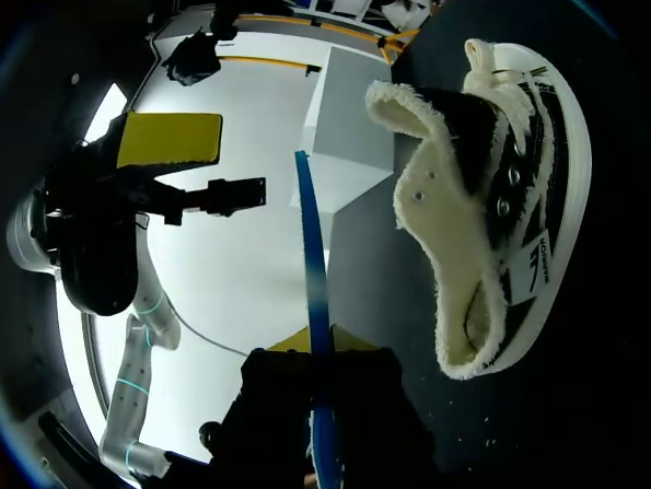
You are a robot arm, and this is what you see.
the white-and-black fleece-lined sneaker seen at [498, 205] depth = 7.6 centimeters
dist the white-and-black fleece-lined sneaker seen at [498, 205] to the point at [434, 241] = 7.1 centimeters
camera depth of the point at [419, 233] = 14.8 centimeters
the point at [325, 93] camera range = 34.6 centimeters
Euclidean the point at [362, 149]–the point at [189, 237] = 140.5 centimeters
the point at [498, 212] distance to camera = 7.7 centimeters
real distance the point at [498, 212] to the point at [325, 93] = 37.7 centimeters
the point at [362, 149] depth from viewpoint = 35.6 centimeters
